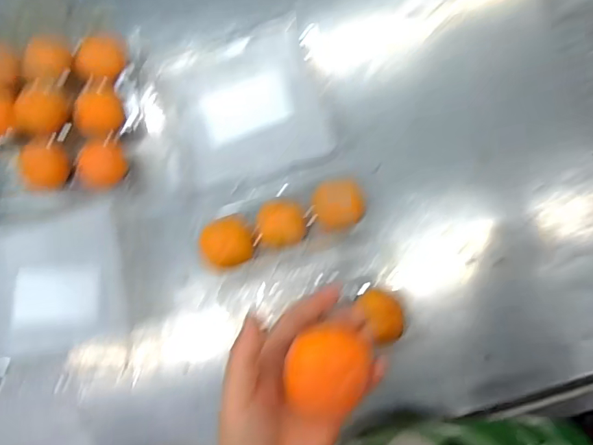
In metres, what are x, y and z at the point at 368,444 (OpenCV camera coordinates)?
(0.062, 0.191, 0.384)

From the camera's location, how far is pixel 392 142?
50.5 centimetres

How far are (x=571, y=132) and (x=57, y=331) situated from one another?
0.620 metres

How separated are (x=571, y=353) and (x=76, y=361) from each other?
1.795ft

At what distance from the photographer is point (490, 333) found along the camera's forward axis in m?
0.479

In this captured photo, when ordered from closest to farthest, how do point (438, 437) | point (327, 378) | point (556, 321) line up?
point (327, 378) → point (438, 437) → point (556, 321)

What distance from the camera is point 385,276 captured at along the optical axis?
0.495 meters

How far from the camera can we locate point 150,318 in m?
0.509

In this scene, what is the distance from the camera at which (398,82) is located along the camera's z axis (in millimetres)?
502

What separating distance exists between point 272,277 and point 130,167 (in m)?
0.209

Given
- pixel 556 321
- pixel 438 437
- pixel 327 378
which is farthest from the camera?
pixel 556 321

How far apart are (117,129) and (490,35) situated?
43.1 centimetres

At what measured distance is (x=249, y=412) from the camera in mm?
275

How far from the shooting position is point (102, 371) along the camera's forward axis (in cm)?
52.2

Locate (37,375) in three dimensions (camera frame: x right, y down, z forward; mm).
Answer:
(-295, 174, 512)

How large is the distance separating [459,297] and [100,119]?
446mm

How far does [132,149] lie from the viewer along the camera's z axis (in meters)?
0.516

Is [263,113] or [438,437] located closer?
[438,437]

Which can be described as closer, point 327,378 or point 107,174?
point 327,378

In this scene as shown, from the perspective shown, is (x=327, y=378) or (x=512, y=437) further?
(x=512, y=437)

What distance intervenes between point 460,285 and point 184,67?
402mm

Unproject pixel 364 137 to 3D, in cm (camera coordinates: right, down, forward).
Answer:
(7.7, -9.6, 50.6)

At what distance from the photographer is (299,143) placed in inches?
20.20
